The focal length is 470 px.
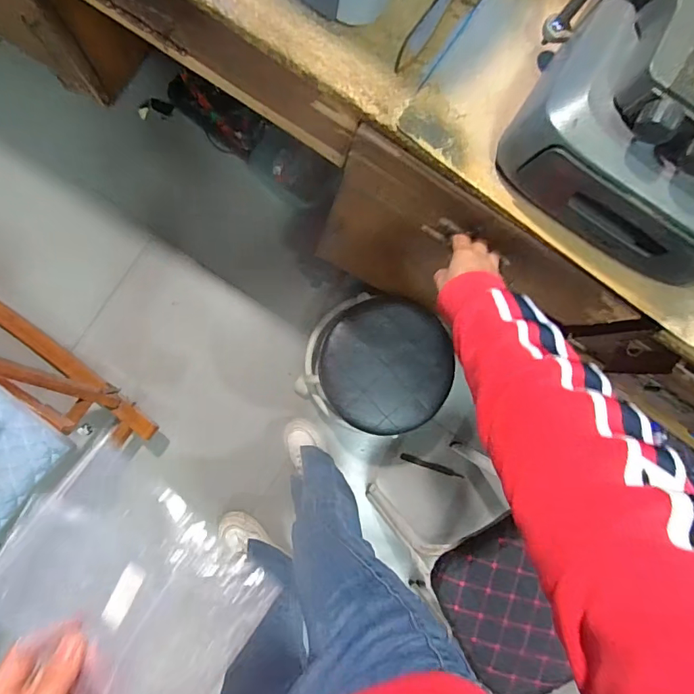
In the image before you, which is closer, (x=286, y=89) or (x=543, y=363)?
(x=543, y=363)

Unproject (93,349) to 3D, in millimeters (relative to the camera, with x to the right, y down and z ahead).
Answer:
(-638, 9, 1152)

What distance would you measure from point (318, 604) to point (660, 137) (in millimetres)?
556

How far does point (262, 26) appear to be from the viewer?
443 millimetres

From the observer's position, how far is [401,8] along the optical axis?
18.10 inches

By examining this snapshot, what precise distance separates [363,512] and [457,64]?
1023mm

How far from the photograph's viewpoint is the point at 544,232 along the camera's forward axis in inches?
18.63

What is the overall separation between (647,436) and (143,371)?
1126 millimetres

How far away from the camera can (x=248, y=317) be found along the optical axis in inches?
48.51

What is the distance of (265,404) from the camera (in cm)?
125.9

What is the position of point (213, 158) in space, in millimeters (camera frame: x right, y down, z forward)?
(-306, -428, 1068)

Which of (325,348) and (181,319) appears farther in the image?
(181,319)

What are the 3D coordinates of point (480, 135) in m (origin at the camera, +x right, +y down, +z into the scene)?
(0.126, -0.202, 0.461)

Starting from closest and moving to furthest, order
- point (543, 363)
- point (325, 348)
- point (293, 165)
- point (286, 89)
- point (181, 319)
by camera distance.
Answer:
point (543, 363)
point (286, 89)
point (325, 348)
point (293, 165)
point (181, 319)

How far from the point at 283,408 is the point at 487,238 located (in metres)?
0.84

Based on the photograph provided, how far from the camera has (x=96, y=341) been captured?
1155 mm

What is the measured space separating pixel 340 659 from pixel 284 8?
63.2 centimetres

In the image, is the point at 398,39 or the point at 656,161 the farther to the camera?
the point at 398,39

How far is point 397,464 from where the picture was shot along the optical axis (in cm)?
119.4

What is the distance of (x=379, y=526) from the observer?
1189mm

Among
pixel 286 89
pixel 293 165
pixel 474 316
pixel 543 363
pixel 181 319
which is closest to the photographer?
pixel 543 363

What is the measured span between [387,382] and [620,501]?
0.74 metres

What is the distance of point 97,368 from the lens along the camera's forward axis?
1.15m
